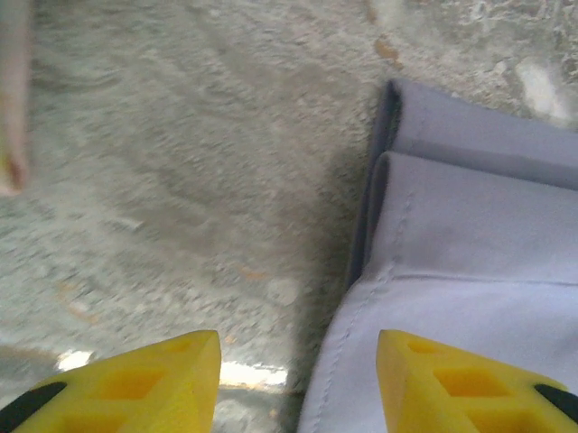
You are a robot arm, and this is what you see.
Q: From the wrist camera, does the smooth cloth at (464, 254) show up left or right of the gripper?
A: right
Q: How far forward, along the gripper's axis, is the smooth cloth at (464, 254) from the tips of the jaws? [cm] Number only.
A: 2.3
